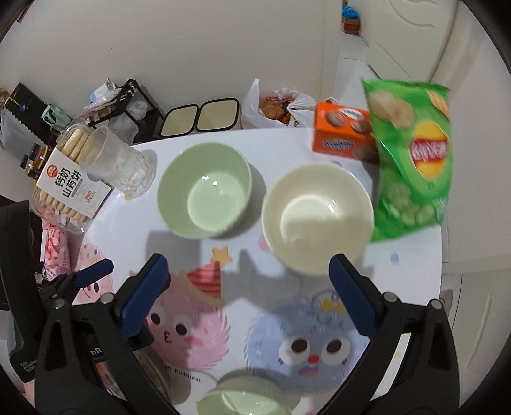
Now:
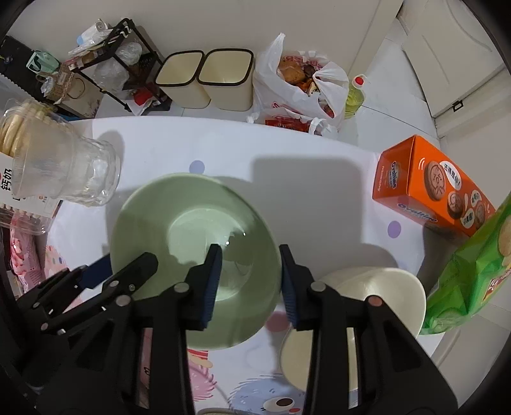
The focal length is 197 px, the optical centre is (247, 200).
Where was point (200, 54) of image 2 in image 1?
[195, 108]
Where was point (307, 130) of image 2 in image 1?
hidden
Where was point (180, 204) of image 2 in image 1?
[198, 170]
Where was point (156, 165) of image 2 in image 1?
hidden
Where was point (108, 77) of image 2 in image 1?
[121, 130]
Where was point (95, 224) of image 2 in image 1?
[134, 209]
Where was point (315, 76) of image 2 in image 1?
[289, 107]
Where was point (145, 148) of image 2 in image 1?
[172, 155]
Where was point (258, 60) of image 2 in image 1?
[242, 105]
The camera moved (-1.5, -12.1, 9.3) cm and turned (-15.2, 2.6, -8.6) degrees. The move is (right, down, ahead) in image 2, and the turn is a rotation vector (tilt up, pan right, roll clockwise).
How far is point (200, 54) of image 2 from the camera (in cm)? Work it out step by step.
Same point in image 1: (195, 108)
Lens distortion: too large to triangulate
Depth by eye ≈ 68.7 cm
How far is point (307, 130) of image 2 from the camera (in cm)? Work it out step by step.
Same point in image 1: hidden, so can't triangulate
Depth by eye ≈ 66.4 cm
